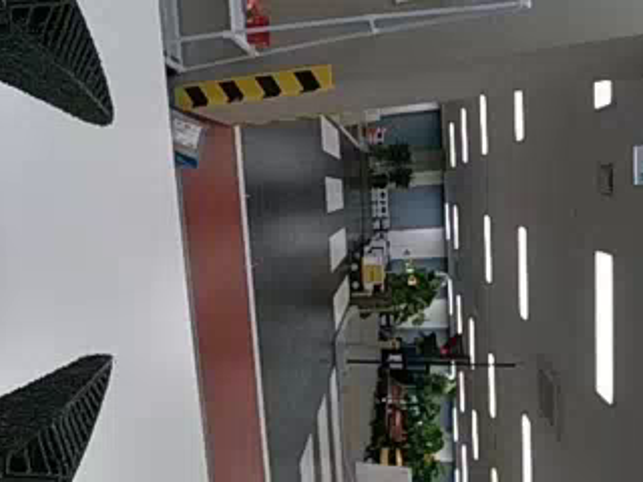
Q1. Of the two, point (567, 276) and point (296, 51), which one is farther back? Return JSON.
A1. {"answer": "point (567, 276)"}

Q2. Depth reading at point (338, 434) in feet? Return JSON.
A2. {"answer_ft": 21.0}

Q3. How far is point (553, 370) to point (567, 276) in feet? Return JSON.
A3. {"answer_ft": 4.0}

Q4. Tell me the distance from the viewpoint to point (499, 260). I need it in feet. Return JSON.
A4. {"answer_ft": 25.1}

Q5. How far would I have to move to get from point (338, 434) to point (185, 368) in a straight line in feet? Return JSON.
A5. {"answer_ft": 21.2}

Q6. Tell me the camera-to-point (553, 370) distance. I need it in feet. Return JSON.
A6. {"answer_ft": 16.9}

